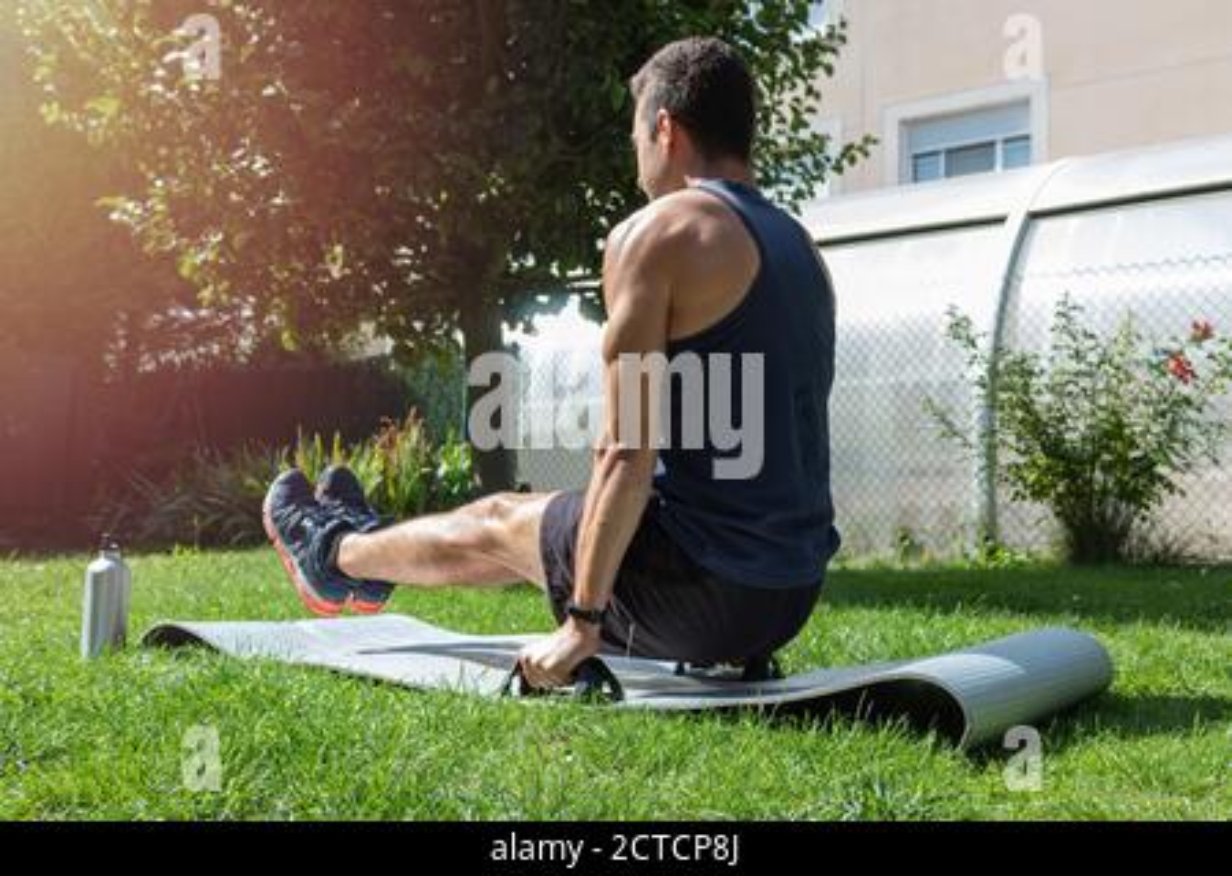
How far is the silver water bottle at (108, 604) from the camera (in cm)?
381.2
